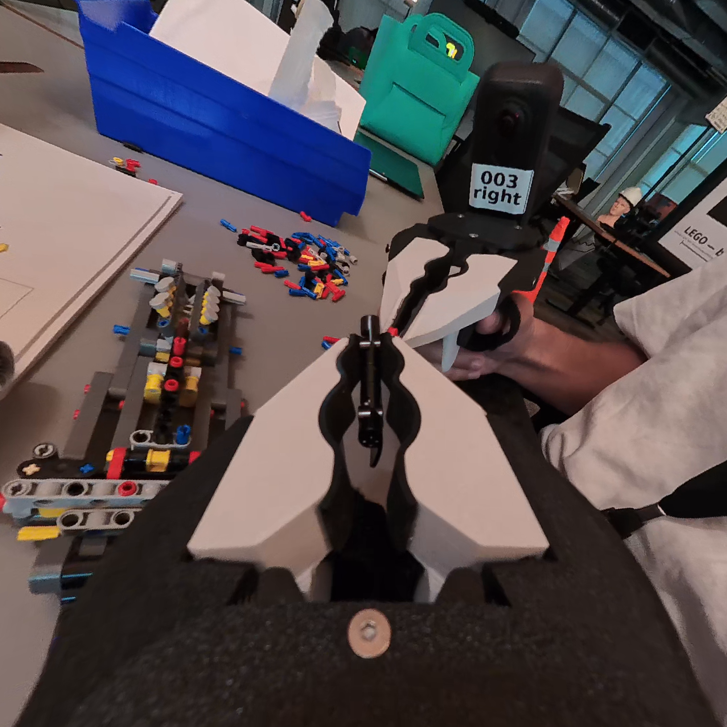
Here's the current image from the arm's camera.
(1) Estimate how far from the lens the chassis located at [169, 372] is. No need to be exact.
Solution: 18 cm.
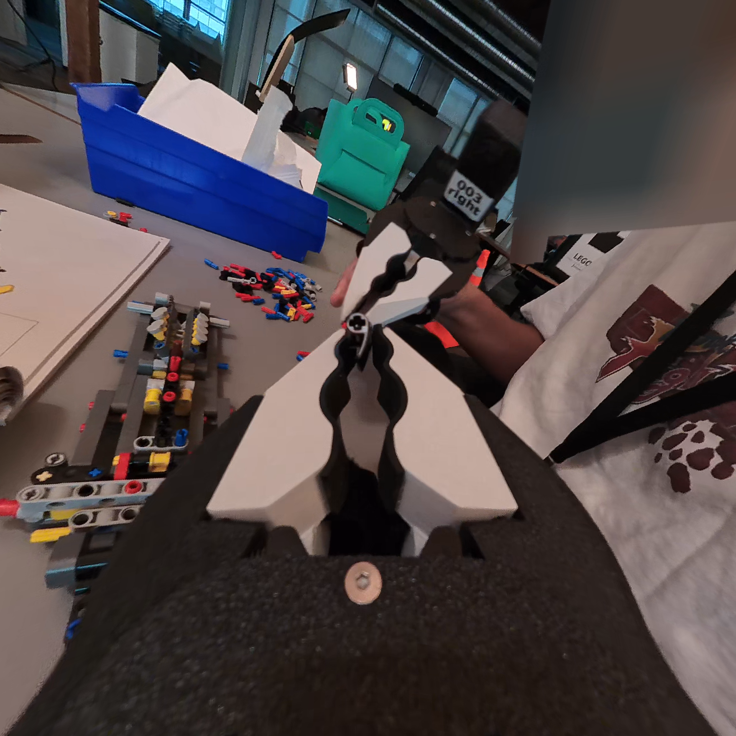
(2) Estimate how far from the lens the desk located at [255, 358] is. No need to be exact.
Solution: 28 cm.
